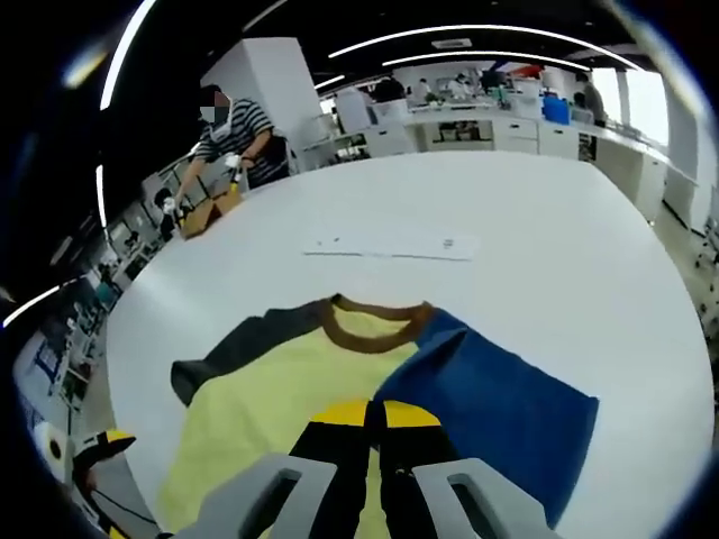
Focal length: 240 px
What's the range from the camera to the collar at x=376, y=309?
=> 27.7 cm
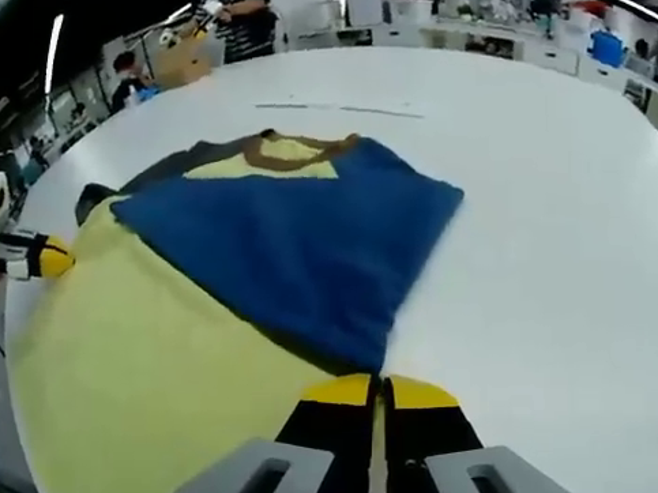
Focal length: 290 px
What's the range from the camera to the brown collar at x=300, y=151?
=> 27.2 cm
